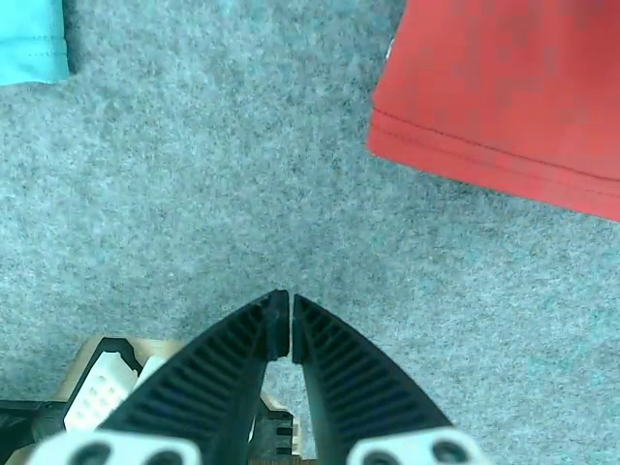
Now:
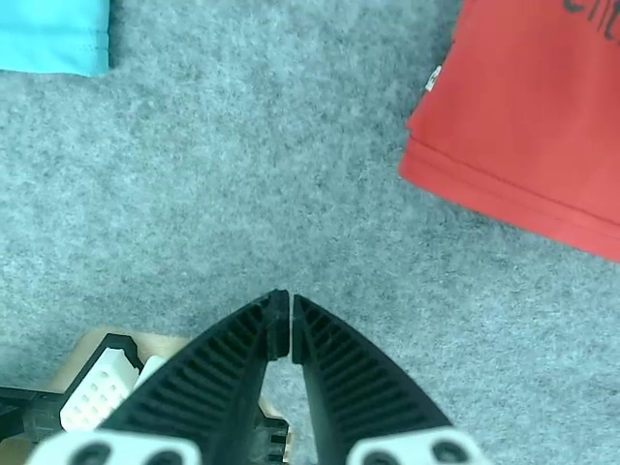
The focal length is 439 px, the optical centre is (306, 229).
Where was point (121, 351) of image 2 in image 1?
[117, 353]
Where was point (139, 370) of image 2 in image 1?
[137, 372]
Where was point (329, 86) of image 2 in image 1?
[291, 68]
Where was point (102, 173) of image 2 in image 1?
[78, 181]
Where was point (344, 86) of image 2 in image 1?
[305, 66]
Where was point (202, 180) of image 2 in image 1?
[177, 177]
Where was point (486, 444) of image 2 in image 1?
[499, 422]
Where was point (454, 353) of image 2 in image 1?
[454, 330]
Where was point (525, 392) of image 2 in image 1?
[533, 365]
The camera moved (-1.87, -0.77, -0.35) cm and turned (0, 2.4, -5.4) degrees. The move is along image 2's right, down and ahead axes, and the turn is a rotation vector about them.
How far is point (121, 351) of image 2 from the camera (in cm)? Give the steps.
Same point in image 1: (117, 353)
Lens distortion: small
Without the rotation = (117, 353) rotated by (0, -2.4, 5.4) degrees = (84, 336)
Shift in x = 84 - 121 = -37 px
Pixels from centre = 84 - 306 = -222 px
Depth = (focal length * move right - pixels from centre * move ahead) / shift = (439 * (-1.87) - (-222) * (-0.35)) / (-37) = (-820.93 - 77.7) / (-37) = -898.63 / (-37) = 24.3 cm
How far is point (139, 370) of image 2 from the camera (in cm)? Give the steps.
Same point in image 1: (137, 372)
Lens distortion: small
Without the rotation = (137, 372) rotated by (0, -2.4, 5.4) degrees = (103, 357)
Shift in x = 103 - 139 = -36 px
Pixels from centre = 103 - 306 = -203 px
Depth = (focal length * move right - pixels from centre * move ahead) / shift = (439 * (-1.87) - (-203) * (-0.35)) / (-36) = (-820.93 - 71.05) / (-36) = -891.98 / (-36) = 24.8 cm
